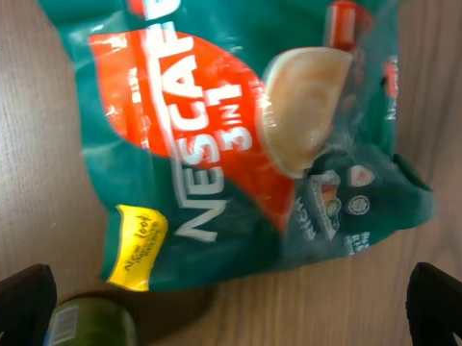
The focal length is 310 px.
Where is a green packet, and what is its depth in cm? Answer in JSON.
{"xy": [252, 178], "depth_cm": 14.5}
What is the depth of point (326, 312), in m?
0.289
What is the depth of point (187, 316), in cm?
24.8
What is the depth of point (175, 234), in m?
0.172
